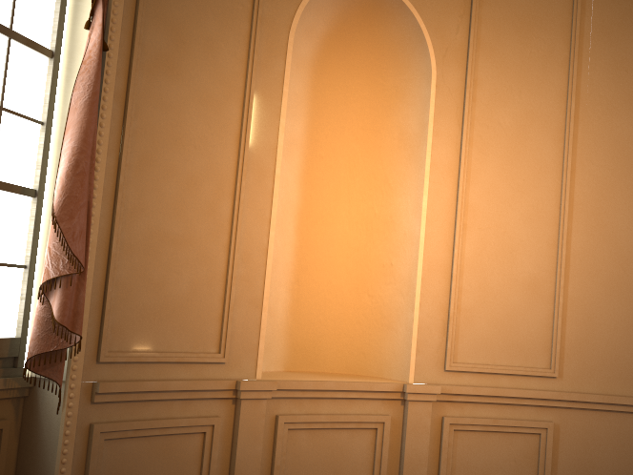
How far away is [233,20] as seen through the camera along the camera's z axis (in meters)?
4.30

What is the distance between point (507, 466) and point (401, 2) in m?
2.78

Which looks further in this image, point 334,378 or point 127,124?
point 334,378

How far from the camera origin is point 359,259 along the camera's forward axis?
16.7ft

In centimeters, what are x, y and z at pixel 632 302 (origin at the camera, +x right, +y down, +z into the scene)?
(191, 40, 497)

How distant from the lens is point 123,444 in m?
3.90

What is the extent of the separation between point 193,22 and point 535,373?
2746mm

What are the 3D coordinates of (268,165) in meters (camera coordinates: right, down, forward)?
(-0.25, -0.37, 4.43)

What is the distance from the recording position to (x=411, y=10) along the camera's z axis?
488 cm

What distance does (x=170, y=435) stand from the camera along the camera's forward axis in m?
4.07

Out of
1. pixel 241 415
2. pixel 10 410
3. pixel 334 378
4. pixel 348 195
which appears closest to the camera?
pixel 10 410

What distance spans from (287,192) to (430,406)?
148 cm

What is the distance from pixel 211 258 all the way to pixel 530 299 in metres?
1.96

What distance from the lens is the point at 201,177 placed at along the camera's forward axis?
418 cm

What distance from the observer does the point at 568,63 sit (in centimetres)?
509

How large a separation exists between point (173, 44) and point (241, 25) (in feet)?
1.42

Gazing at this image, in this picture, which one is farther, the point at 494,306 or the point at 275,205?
the point at 494,306

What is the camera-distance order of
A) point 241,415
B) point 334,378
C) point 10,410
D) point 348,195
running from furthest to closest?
point 348,195
point 334,378
point 241,415
point 10,410

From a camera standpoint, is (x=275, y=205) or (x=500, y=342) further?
(x=500, y=342)

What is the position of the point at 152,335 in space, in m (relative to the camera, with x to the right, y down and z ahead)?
(-0.75, 0.45, 4.00)

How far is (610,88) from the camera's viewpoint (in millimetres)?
5086

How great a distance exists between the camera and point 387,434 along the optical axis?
15.4ft

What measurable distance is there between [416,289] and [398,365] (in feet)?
1.51
